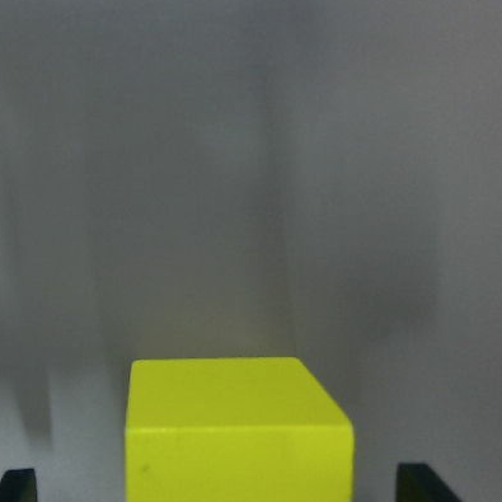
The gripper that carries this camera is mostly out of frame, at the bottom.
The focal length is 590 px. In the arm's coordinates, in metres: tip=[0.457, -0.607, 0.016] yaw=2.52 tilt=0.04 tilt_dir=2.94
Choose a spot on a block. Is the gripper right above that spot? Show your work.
Block: at (238, 451)
Going straight down, the gripper lands at: (213, 479)
Gap right in the image ≈ 0.002 m
Gap up in the image ≈ 0.020 m
Image right, in the arm's axes = (cos(yaw), sin(yaw)) = (cos(2.52), sin(2.52)) = (-0.813, 0.582)
Image up, in the arm's axes = (-sin(yaw), cos(yaw)) = (-0.582, -0.813)
Move = gap right × image right + gap up × image up = 0.002 × (-0.813, 0.582) + 0.020 × (-0.582, -0.813) = (-0.013, -0.015) m
New position = tip + move = (0.457, -0.607) + (-0.013, -0.015) = (0.444, -0.622) m
Distance to move = √((-0.013)² + (-0.015)²) = 0.01985 m
Lined up (within 0.02 m)? 0.01985 < 0.02, so yes
